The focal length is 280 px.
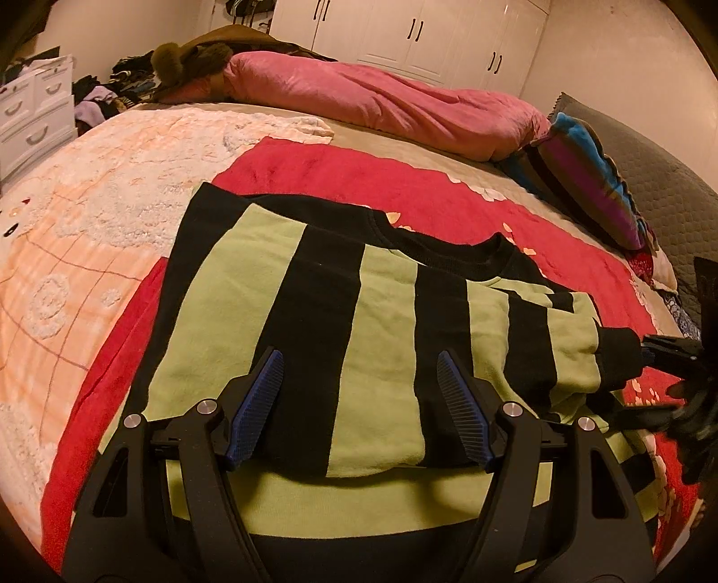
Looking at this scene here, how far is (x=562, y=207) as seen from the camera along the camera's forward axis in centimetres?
61.1

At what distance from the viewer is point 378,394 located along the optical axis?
12.7 cm

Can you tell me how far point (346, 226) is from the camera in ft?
0.751

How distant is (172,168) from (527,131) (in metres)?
0.875

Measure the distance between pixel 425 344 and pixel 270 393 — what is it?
93 mm

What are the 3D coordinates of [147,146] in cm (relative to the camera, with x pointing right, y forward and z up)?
(-35.3, 31.5, 23.2)

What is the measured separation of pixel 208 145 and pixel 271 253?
33.7 cm

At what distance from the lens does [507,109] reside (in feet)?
1.918

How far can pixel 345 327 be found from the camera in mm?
143

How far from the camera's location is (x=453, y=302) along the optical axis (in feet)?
0.610

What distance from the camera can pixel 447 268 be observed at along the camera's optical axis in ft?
0.766

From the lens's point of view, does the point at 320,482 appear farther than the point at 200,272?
No

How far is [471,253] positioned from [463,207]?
111 millimetres

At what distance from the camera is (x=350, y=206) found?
24.1 cm

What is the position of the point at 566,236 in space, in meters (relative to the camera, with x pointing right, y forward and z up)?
(0.416, 0.433, 0.099)

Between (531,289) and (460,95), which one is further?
(460,95)

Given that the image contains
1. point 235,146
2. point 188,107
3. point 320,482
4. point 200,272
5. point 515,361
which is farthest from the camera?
point 188,107

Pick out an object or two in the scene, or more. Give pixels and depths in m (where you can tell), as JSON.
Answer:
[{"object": "peach fleece blanket", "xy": [90, 215]}, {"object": "pink duvet", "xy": [382, 99], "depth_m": 0.562}, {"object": "cuff", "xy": [619, 359]}, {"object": "red blanket", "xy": [341, 171], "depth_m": 0.316}, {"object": "striped pillow", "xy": [593, 180]}]
